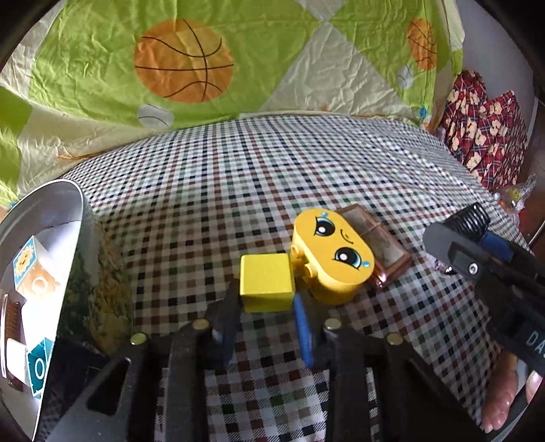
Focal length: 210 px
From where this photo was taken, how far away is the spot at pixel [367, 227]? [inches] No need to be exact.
Close to 6 inches.

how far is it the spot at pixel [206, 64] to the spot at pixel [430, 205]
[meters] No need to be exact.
Somewhere around 0.38 meters.

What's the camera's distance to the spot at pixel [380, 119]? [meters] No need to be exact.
About 0.38 meters.

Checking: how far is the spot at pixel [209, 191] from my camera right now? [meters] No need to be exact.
Estimated at 0.20 meters.

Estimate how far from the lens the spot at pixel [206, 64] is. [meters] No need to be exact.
Roughly 0.23 meters from the viewpoint.

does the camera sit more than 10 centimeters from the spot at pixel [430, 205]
yes

